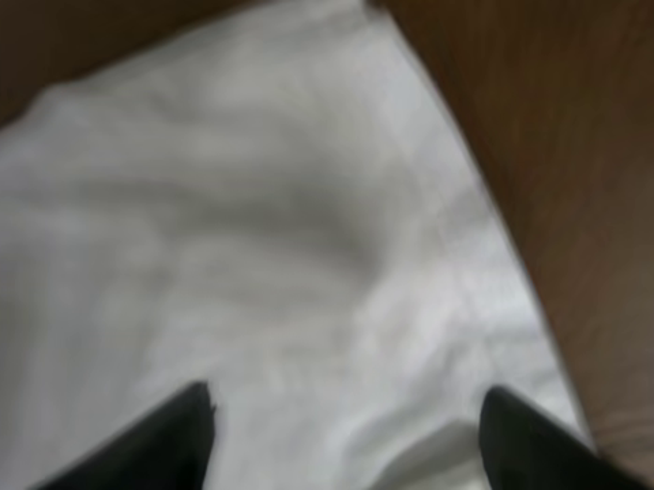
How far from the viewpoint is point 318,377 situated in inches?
7.03

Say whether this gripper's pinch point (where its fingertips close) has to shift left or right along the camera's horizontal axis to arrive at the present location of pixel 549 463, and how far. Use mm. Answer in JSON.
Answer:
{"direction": "right", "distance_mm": 28}

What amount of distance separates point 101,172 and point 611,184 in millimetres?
205

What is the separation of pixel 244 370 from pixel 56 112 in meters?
0.148

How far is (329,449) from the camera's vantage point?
181 mm

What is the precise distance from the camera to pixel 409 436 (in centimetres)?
16.8

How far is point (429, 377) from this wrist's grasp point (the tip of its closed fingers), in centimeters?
7.7

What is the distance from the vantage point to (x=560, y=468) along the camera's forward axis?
0.194 ft

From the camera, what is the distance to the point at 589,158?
0.135 meters

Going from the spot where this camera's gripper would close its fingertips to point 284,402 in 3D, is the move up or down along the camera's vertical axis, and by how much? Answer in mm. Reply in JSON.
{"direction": "down", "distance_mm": 31}

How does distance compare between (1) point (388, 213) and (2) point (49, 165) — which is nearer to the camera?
(1) point (388, 213)

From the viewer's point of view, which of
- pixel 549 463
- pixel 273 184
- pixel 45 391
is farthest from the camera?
pixel 45 391

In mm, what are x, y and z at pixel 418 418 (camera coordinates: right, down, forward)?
(35, 66, 165)

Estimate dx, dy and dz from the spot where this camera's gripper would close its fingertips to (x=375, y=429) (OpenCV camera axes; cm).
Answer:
(1.5, 3.8, 7.8)

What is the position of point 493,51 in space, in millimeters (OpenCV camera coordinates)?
(55, -64, 141)

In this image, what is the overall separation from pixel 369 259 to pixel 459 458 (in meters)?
0.081

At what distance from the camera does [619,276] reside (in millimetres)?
137

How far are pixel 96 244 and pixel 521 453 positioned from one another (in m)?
0.201

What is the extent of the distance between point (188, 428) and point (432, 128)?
11.9 centimetres

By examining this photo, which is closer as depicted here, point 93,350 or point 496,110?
point 496,110

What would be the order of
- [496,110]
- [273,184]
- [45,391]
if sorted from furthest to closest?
[45,391] → [273,184] → [496,110]

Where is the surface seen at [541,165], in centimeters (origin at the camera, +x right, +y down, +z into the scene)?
(7.0, -2.6, 14.1)

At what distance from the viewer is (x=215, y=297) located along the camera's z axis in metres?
0.191

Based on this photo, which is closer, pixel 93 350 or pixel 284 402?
pixel 284 402

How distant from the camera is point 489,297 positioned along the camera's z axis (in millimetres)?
151

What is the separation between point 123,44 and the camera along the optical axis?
7.55 inches

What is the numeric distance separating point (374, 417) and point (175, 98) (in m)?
0.153
